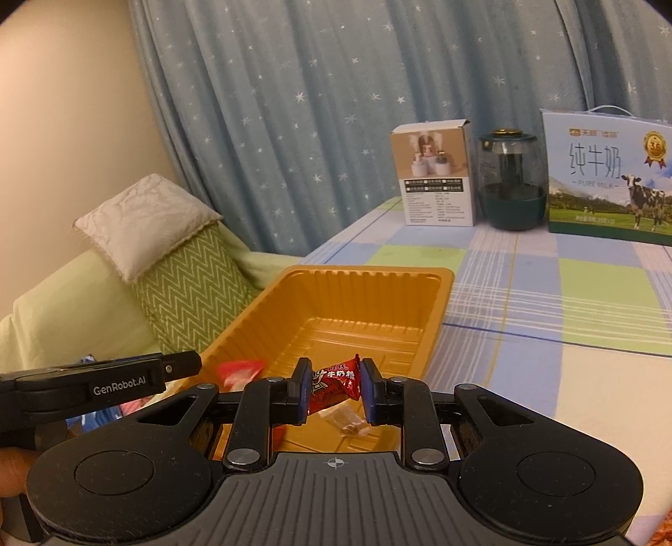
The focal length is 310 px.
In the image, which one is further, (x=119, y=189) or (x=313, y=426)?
(x=119, y=189)

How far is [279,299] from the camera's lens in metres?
0.373

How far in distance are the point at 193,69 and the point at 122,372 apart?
1304 mm

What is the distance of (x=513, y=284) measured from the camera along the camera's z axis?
350mm

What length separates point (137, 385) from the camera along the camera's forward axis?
0.439 ft

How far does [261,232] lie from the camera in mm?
1318

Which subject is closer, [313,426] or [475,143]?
[313,426]

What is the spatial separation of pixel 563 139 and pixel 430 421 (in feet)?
1.607

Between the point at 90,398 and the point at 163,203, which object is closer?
the point at 90,398

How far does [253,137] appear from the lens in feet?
3.226

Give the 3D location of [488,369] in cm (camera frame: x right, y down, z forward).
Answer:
(14.4, 7.4, 26.4)

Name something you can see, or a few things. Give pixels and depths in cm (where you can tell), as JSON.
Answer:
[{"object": "white box", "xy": [435, 181], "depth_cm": 50.5}, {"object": "dark green jar", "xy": [510, 181], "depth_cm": 41.8}, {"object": "milk carton", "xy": [609, 177]}, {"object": "tray", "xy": [370, 277], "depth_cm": 34.6}]

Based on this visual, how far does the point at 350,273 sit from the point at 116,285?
0.940 m

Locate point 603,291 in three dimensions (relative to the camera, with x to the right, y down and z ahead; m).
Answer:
(0.331, 0.001, 0.282)

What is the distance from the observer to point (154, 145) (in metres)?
1.175

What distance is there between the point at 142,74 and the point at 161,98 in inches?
10.57

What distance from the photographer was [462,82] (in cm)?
54.8

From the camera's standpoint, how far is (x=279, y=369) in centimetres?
34.2
